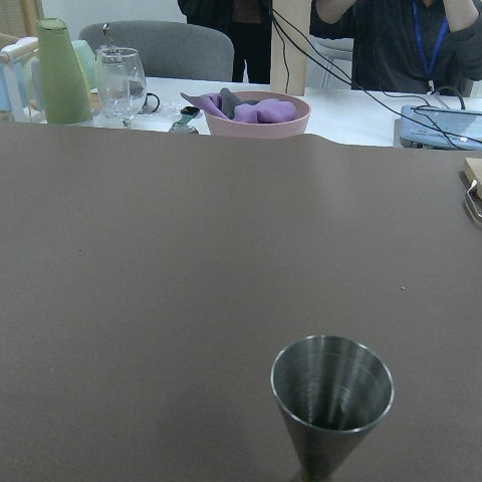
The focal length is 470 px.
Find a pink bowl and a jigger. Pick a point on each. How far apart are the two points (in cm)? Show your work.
Pink bowl: pixel (220, 126), depth ≈ 78.8 cm
Jigger: pixel (332, 386), depth ≈ 20.5 cm
Difference across the image ≈ 29.0 cm
Depth difference = 78.8 - 20.5 = 58.3 cm
Total distance = sqrt(difference across the image^2 + depth difference^2) = sqrt(29.0^2 + 58.3^2) = 65.1 cm
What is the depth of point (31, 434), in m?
0.280
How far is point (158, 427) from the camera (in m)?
0.289
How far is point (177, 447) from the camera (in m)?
0.278
